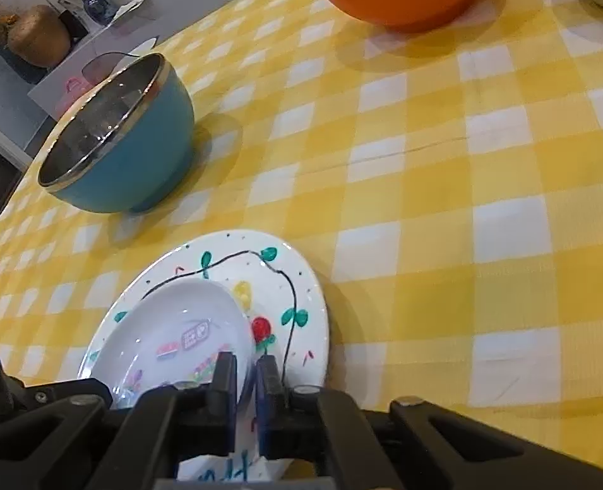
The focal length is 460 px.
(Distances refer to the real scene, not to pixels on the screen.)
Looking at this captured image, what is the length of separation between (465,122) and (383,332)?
0.349 ft

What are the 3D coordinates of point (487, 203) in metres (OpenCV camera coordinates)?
(0.074, -0.016, 0.176)

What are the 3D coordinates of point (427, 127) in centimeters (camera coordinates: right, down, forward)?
(6.2, -5.6, 21.8)

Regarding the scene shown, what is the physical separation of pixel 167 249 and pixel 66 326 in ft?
0.32

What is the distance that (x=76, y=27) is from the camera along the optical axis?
201.0 centimetres

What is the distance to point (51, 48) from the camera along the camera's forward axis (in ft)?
6.41

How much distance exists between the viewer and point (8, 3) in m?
1.88

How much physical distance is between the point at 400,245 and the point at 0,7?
2645mm

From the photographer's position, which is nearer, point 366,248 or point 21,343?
point 366,248

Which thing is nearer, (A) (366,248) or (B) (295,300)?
(B) (295,300)

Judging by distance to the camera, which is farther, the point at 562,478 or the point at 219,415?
the point at 219,415

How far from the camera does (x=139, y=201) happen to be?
0.30m

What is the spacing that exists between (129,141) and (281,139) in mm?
91

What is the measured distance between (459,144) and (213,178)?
0.521 ft

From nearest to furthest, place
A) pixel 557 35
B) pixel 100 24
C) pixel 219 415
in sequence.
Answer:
pixel 219 415
pixel 557 35
pixel 100 24

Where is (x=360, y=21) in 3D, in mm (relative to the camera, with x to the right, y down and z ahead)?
(47, -162, 318)

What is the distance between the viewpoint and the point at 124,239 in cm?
31.3

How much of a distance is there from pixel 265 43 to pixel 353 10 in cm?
14.5

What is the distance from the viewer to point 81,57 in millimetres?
1927

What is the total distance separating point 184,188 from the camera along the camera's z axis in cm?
31.0

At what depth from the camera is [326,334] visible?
0.16 m

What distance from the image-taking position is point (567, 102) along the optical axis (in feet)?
0.59

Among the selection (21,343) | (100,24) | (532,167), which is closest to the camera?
(532,167)
